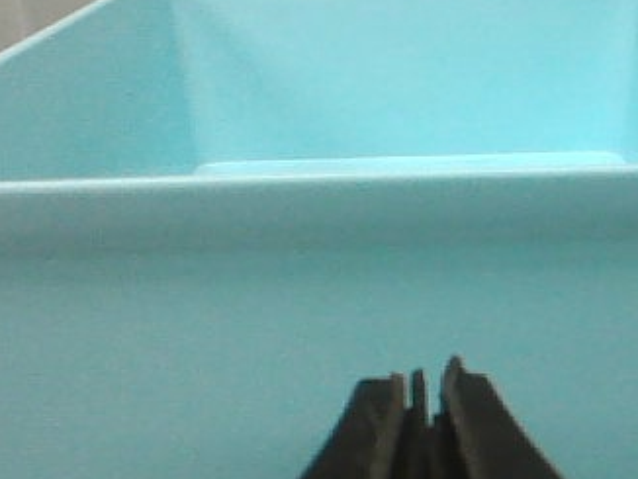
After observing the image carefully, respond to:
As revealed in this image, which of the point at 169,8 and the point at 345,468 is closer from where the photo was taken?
the point at 345,468

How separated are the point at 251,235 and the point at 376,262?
24mm

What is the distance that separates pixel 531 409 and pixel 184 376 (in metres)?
0.071

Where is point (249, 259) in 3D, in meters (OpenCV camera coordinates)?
(-0.013, 0.004, 0.185)

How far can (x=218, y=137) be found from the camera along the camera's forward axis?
495 millimetres

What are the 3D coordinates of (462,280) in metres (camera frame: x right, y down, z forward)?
(0.028, 0.008, 0.184)

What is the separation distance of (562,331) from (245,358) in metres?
0.064

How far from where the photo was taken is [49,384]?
202 millimetres

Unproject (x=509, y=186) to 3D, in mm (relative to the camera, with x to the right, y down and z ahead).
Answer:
(35, -10, 174)

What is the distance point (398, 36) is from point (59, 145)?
20.9 centimetres

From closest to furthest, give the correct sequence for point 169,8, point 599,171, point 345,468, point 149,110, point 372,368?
point 345,468 → point 599,171 → point 372,368 → point 149,110 → point 169,8

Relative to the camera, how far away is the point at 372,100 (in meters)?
0.483

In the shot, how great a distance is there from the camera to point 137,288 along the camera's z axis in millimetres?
190

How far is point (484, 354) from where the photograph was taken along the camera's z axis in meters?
0.192

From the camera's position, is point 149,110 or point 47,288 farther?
point 149,110

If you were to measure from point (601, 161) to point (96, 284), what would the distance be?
1.111ft

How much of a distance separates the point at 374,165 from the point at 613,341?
30.7 centimetres

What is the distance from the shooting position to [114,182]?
0.182 meters

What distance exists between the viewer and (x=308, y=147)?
49.5 centimetres

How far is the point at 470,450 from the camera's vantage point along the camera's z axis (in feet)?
0.317

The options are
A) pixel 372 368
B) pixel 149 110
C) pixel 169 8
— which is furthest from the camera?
pixel 169 8

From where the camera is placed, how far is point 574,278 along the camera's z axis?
7.17 inches

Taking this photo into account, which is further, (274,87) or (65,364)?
(274,87)
